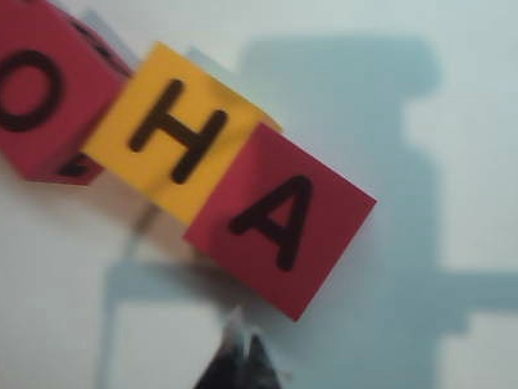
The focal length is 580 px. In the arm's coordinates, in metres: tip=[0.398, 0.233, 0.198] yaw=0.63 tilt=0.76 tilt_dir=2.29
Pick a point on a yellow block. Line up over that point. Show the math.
Yellow block: pixel (142, 154)
Going straight down, the gripper lands at: (305, 293)
Gap right in the picture ~ -0.060 m
Gap up in the picture ~ 0.048 m
Picture right, in the arm's axes = (cos(yaw), sin(yaw)) = (cos(0.63), sin(0.63)) = (0.808, 0.589)
Picture up, in the arm's axes = (-sin(yaw), cos(yaw)) = (-0.589, 0.808)
Move = gap right * picture right + gap up * picture up = -0.060 * (0.808, 0.589) + 0.048 * (-0.589, 0.808) = (-0.077, 0.003) m
New position = tip + move = (0.398, 0.233) + (-0.077, 0.003) = (0.321, 0.236) m
Length of the move = sqrt((-0.077)**2 + 0.003**2) = 0.077 m
Already lined up (within 0.02 m)? 0.077 >= 0.02, so no
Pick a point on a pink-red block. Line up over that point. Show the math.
Pink-red block: pixel (282, 216)
Going straight down, the gripper lands at: (305, 293)
Gap right in the picture ~ -0.009 m
Gap up in the picture ~ 0.026 m
Picture right, in the arm's axes = (cos(yaw), sin(yaw)) = (cos(0.63), sin(0.63)) = (0.808, 0.589)
Picture up, in the arm's axes = (-sin(yaw), cos(yaw)) = (-0.589, 0.808)
Move = gap right * picture right + gap up * picture up = -0.009 * (0.808, 0.589) + 0.026 * (-0.589, 0.808) = (-0.023, 0.016) m
New position = tip + move = (0.398, 0.233) + (-0.023, 0.016) = (0.375, 0.249) m
Length of the move = sqrt((-0.023)**2 + 0.016**2) = 0.028 m
Already lined up (within 0.02 m)? 0.028 >= 0.02, so no
